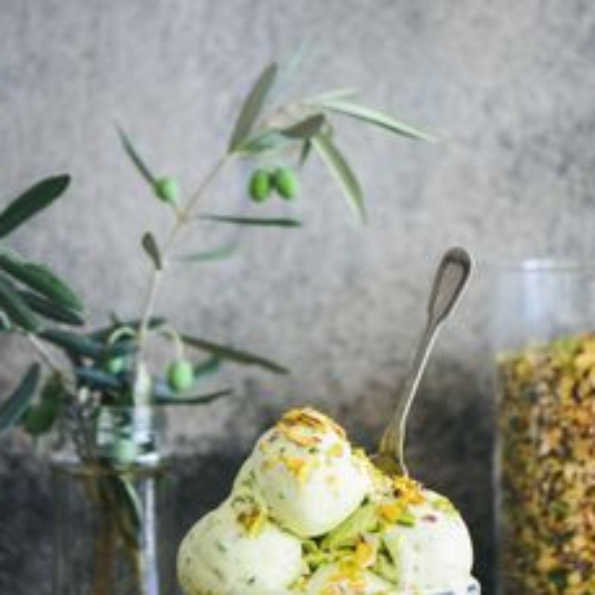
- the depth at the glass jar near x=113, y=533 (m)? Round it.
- 1.6 meters.
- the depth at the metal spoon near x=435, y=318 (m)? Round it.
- 1.5 meters.
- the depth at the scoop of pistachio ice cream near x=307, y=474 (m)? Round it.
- 1.4 meters.
